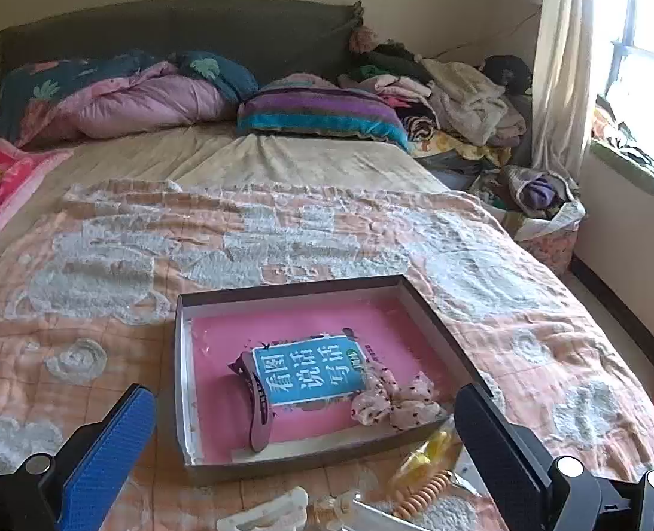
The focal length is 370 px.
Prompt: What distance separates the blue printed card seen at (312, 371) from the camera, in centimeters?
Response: Around 38.3 centimeters.

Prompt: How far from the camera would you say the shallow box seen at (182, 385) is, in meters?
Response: The camera is 0.322 meters from the shallow box seen at (182, 385).

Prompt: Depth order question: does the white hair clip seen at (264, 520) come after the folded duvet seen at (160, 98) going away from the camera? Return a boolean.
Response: False

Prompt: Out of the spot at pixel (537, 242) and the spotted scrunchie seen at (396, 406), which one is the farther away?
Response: The spot at pixel (537, 242), by depth.

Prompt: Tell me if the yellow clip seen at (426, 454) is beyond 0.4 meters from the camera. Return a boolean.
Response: False

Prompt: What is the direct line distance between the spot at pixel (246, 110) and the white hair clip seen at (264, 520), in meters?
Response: Just about 1.209 meters.

